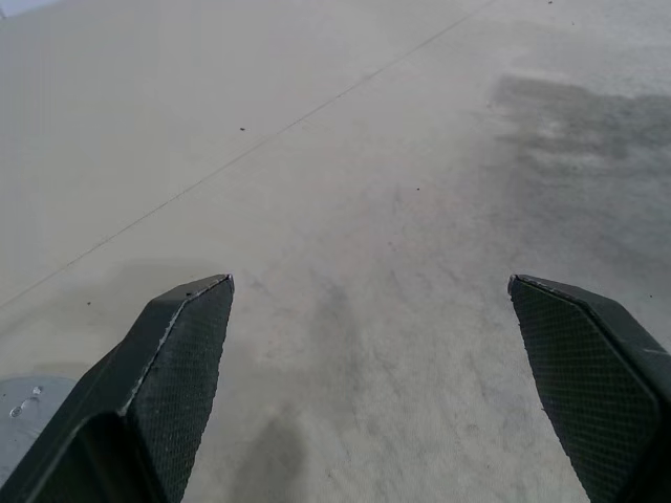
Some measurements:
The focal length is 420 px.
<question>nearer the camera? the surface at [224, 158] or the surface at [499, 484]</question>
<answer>surface at [499, 484]</answer>
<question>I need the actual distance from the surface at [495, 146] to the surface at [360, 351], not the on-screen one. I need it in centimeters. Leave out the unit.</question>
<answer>19.7</answer>
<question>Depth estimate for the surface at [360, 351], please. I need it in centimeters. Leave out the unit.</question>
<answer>19.8</answer>
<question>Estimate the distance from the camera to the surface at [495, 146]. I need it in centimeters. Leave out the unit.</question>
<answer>30.3</answer>
